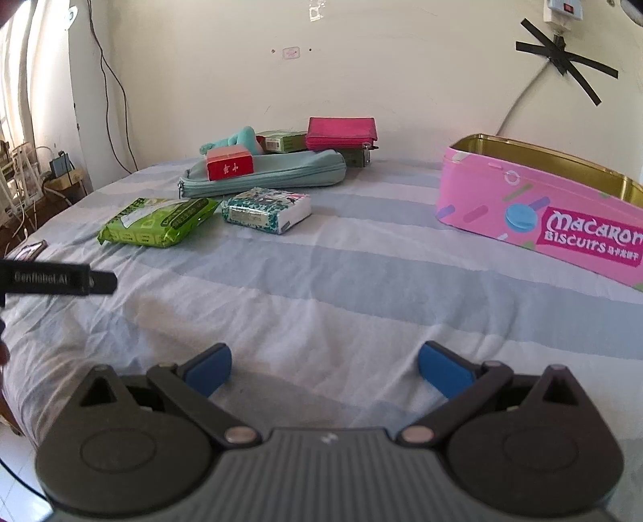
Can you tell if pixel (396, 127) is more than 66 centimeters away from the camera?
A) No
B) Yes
A

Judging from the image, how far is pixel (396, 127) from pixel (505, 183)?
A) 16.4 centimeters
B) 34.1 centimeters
B

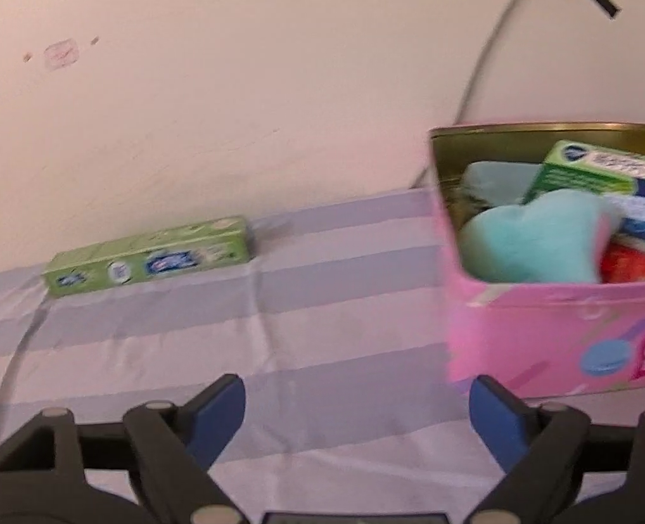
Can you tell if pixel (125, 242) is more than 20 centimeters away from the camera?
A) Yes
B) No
A

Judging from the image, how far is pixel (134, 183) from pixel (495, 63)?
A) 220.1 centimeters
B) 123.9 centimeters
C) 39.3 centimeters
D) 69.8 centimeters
C

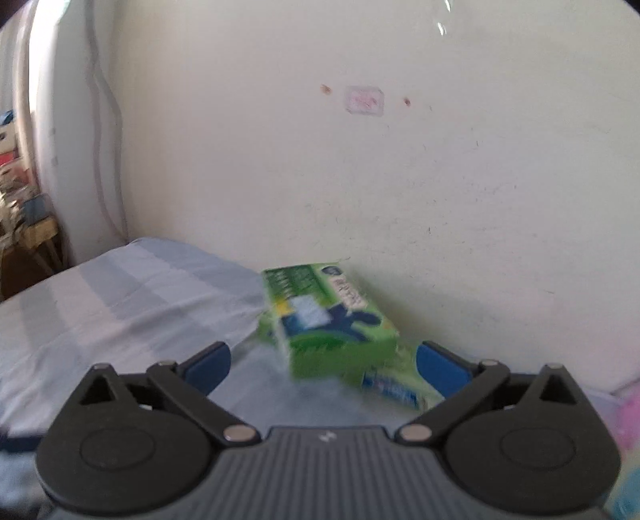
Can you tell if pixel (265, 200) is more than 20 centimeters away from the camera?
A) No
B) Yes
B

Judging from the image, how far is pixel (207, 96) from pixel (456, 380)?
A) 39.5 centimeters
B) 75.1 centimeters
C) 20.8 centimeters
A

